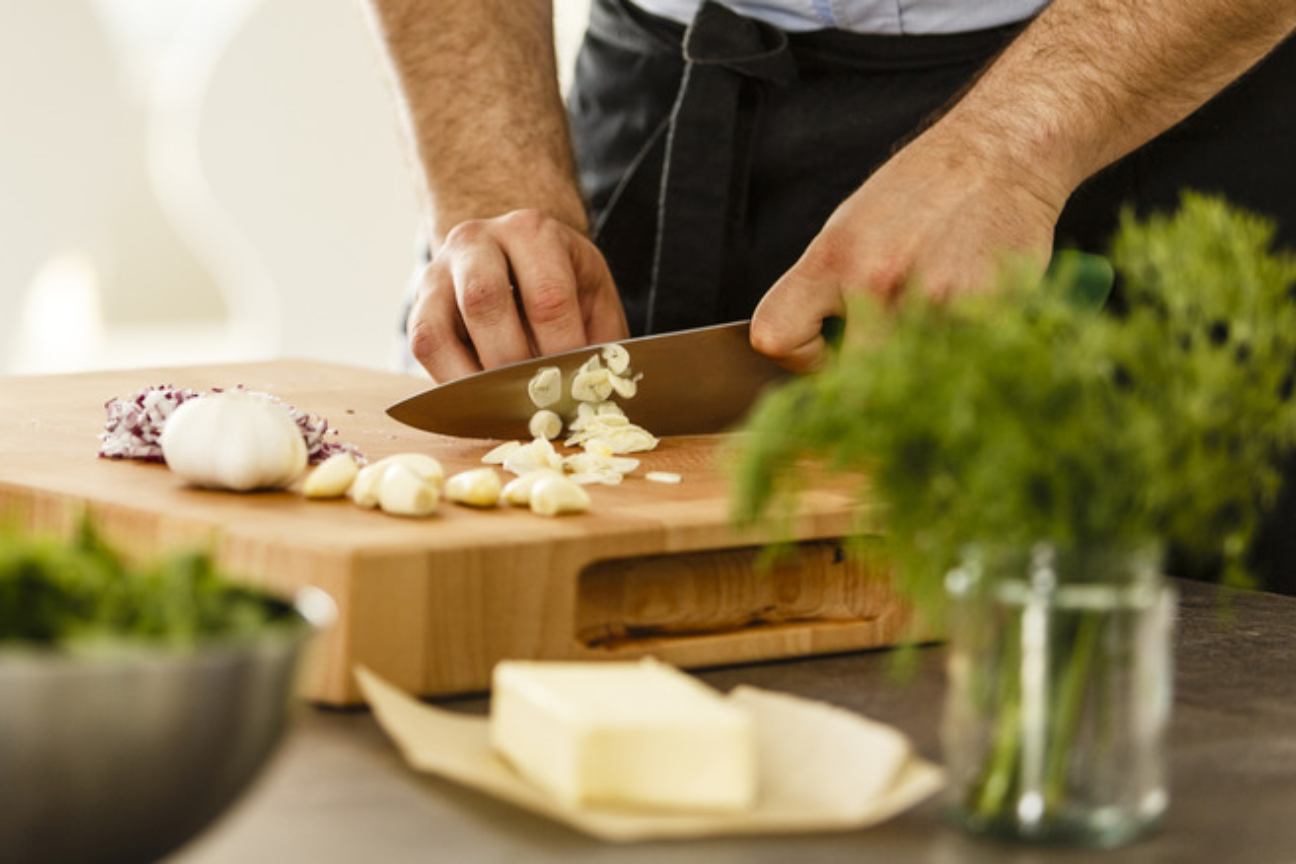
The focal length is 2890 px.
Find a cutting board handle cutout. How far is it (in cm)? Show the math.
Pixel: (728, 590)
Edges: (578, 606), (886, 578)
Apparent span = sqrt((886 - 578)^2 + (606 - 578)^2) = 309 px
Actual span: about 13.5 cm
Depth = focal length * actual span / apparent span = 2890 * 13.5 / 309 = 126.3 cm
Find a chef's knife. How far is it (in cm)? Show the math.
Pixel: (657, 405)
Edges: (389, 413), (784, 369)
Apparent span = sqrt((784 - 389)^2 + (413 - 369)^2) = 397 px
Actual span: about 20.8 cm
Depth = focal length * actual span / apparent span = 2890 * 20.8 / 397 = 151.4 cm
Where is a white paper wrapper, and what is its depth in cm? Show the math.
Pixel: (790, 770)
Edges: (395, 742), (939, 786)
Apparent span = sqrt((939 - 395)^2 + (786 - 742)^2) = 546 px
Actual span: about 19.2 cm
Depth = focal length * actual span / apparent span = 2890 * 19.2 / 546 = 101.6 cm
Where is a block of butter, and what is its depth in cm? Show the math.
Pixel: (624, 734)
Edges: (492, 707), (756, 764)
Apparent span = sqrt((756 - 492)^2 + (764 - 707)^2) = 270 px
Actual span: about 9.2 cm
Depth = focal length * actual span / apparent span = 2890 * 9.2 / 270 = 98.5 cm
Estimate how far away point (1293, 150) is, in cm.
163.9
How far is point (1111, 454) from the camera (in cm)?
93.7
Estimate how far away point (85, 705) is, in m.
0.87
